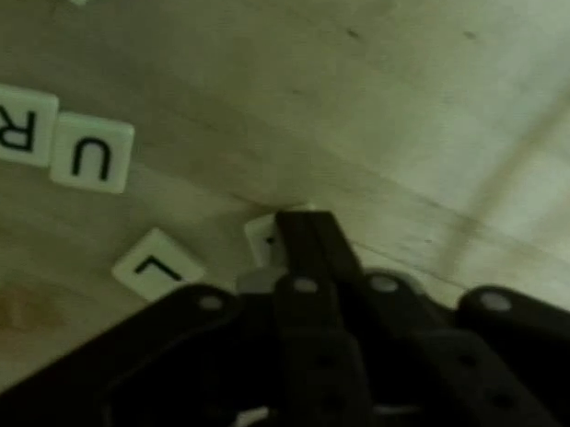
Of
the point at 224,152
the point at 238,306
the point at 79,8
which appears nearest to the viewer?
the point at 238,306

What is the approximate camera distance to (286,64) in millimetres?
154

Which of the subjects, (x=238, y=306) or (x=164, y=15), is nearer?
(x=238, y=306)

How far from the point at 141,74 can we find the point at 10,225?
0.186ft

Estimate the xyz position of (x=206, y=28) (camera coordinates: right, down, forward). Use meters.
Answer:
(-0.017, -0.041, 0.148)

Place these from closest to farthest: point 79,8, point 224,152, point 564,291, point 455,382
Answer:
point 455,382
point 79,8
point 224,152
point 564,291

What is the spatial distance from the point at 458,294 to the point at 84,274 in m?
0.103

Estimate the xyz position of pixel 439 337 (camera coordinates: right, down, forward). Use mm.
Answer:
(23, 19, 109)

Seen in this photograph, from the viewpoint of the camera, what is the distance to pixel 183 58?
0.496ft

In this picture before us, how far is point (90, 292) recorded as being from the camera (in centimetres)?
18.6

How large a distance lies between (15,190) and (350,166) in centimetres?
8.5

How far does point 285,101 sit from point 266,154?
0.014 metres

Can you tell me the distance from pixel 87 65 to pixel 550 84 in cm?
10.5

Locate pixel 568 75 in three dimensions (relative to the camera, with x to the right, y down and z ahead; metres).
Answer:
(0.063, -0.031, 0.163)

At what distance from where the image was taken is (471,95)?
16.3 centimetres

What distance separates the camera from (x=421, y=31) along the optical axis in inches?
6.04

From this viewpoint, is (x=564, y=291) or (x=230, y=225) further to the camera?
(x=564, y=291)

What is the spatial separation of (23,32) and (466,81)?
0.331 feet

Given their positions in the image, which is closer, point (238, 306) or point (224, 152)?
point (238, 306)

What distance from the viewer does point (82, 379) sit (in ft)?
0.317

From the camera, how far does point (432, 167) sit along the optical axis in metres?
0.173

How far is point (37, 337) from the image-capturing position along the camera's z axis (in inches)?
7.60

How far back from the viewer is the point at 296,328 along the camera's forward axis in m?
0.109
